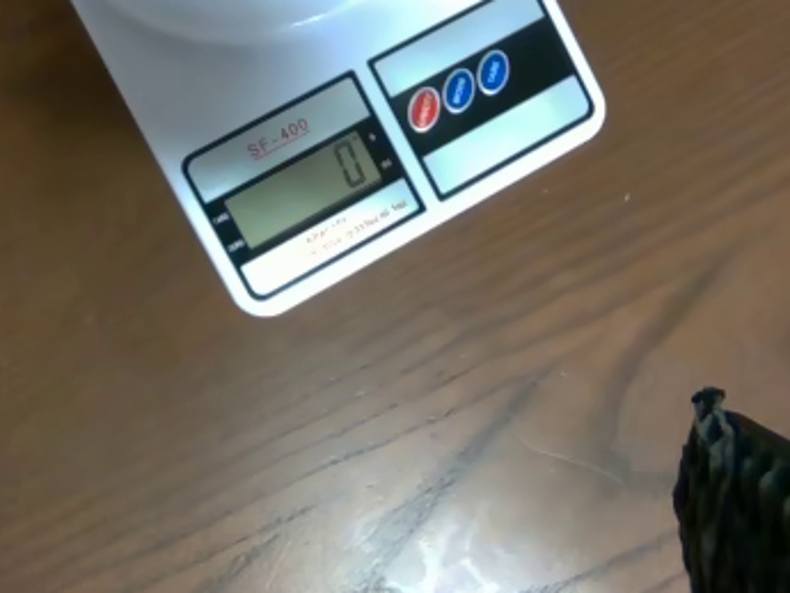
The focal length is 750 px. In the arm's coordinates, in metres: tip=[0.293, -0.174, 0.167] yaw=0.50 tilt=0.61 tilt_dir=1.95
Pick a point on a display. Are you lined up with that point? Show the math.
Display: at (335, 172)
Where the gripper would land if it went straight down: (289, 355)
Error right in the picture ≈ 0.014 m
Error up in the picture ≈ 0.063 m
Picture right, in the arm's axes = (cos(yaw), sin(yaw)) = (cos(0.50), sin(0.50)) = (0.878, 0.479)
Picture up, in the arm's axes = (-sin(yaw), cos(yaw)) = (-0.479, 0.878)
Move = error right × picture right + error up × picture up = 0.014 × (0.878, 0.479) + 0.063 × (-0.479, 0.878) = (-0.018, 0.062) m
New position = tip + move = (0.293, -0.174) + (-0.018, 0.062) = (0.275, -0.112) m
Length of the move = √((-0.018)² + 0.062²) = 0.065 m
Lined up (within 0.02 m)? 0.065 ≥ 0.02, so no
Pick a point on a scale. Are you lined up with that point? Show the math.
Scale: at (351, 72)
Where the gripper would land if it went straight down: (289, 355)
Error right in the picture ≈ 0.019 m
Error up in the picture ≈ 0.098 m
Picture right, in the arm's axes = (cos(yaw), sin(yaw)) = (cos(0.50), sin(0.50)) = (0.878, 0.479)
Picture up, in the arm's axes = (-sin(yaw), cos(yaw)) = (-0.479, 0.878)
Move = error right × picture right + error up × picture up = 0.019 × (0.878, 0.479) + 0.098 × (-0.479, 0.878) = (-0.030, 0.095) m
New position = tip + move = (0.293, -0.174) + (-0.030, 0.095) = (0.263, -0.079) m
Length of the move = √((-0.030)² + 0.095²) = 0.100 m
Lined up (within 0.02 m)? 0.100 ≥ 0.02, so no
